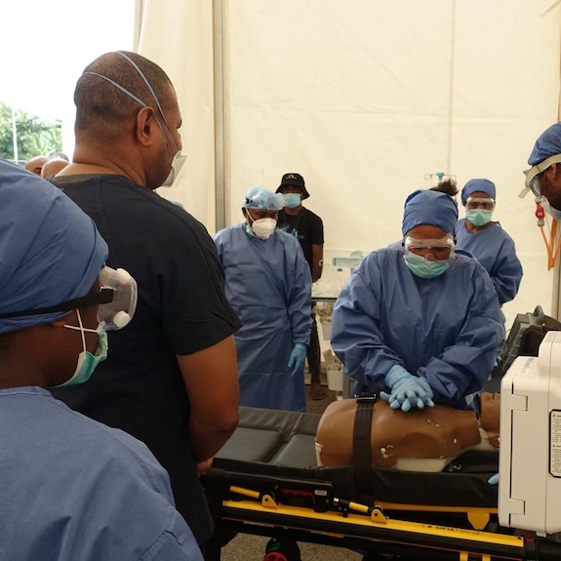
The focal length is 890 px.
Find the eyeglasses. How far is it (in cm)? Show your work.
Pixel: (430, 248)
Endpoints: (404, 245), (453, 250)
Size in the image = sqrt((453 - 404)^2 + (250 - 245)^2) = 49 px
Real size: about 16.2 cm
Distance from the camera = focal length * real size / size in the image = 890 * 16.2 / 49 = 294.2 cm
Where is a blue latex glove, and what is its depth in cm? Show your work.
Pixel: (407, 389)
Endpoints: (384, 380), (432, 402)
Size in the image = sqrt((432 - 384)^2 + (402 - 380)^2) = 53 px
Real size: about 16.0 cm
Distance from the camera = focal length * real size / size in the image = 890 * 16.0 / 53 = 268.7 cm
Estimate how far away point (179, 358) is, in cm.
204.5
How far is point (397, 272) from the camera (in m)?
2.986
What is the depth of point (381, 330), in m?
2.967
